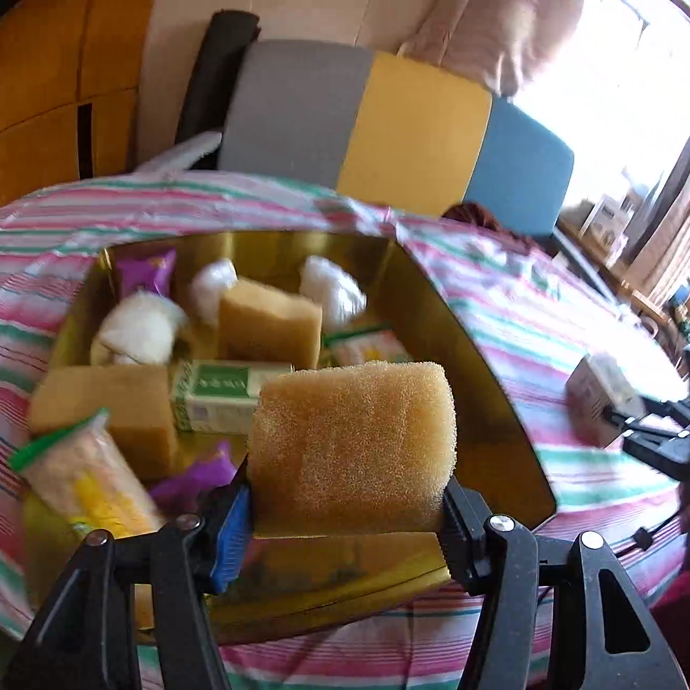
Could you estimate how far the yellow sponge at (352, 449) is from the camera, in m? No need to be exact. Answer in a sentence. The distance from the camera to the yellow sponge at (352, 449) is 0.10 meters.
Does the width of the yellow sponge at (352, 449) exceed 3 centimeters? Yes.
